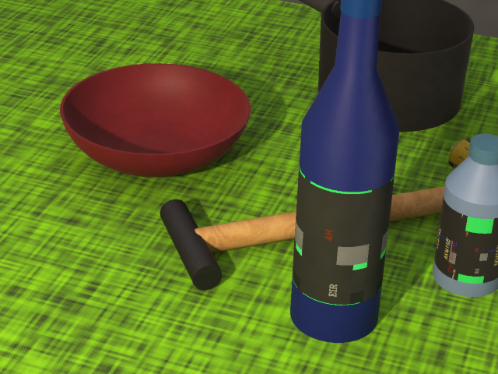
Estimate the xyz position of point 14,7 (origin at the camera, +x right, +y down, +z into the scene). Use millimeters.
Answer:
(-307, -234, 1525)

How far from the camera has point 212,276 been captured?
1.025 metres

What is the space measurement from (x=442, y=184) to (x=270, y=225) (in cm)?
21.4

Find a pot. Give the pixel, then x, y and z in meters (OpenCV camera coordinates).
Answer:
(411, 76), at (0.172, -0.117, 1.241)

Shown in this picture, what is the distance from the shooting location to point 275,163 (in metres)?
1.216

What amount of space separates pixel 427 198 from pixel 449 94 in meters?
0.195

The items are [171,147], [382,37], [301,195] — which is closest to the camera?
[301,195]

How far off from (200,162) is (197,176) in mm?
49

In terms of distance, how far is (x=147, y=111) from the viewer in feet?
4.175

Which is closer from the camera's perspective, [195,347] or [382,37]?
[195,347]

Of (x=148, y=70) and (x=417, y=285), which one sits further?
(x=148, y=70)

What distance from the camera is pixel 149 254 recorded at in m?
1.074

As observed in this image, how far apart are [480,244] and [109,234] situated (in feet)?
1.127

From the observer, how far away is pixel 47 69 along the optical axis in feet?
4.523

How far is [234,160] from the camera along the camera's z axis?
121.8cm

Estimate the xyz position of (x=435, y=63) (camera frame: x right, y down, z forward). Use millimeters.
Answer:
(198, -131, 1239)

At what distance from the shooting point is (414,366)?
3.129 feet

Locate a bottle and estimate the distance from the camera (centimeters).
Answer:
[345,188], 89.4 centimeters

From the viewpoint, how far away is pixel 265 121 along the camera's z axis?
128.9cm
